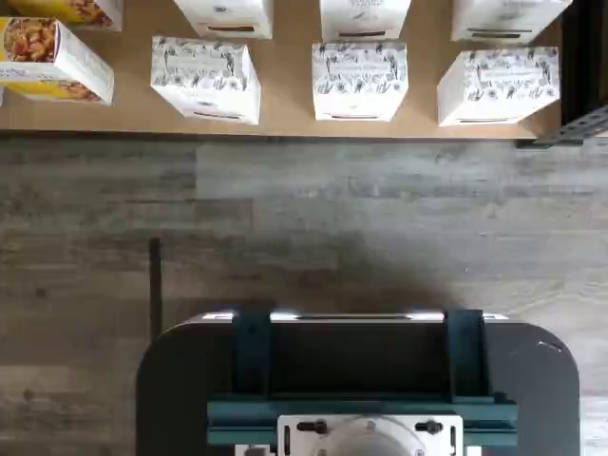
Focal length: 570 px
Compare the depth of the surface at [10, 394] and the surface at [530, 416]. Which is farther?
Answer:
The surface at [10, 394] sits farther back.
Depth estimate for the surface at [8, 429], please.
Answer:
Its depth is about 1.006 m.
What depth does the camera see the surface at [210, 299] at?
Answer:
Roughly 0.995 m.
From the camera's viewpoint, is the surface at [561, 36] closer in than the surface at [47, 22]? (Y/N)
Answer:
N
